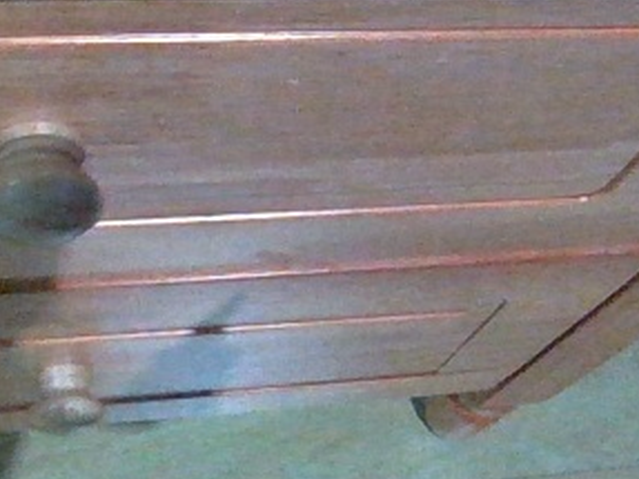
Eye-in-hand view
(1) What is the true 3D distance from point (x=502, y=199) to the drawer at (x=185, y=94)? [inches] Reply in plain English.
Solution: The actual distance between point (x=502, y=199) and the drawer at (x=185, y=94) is close to 3.6 inches.
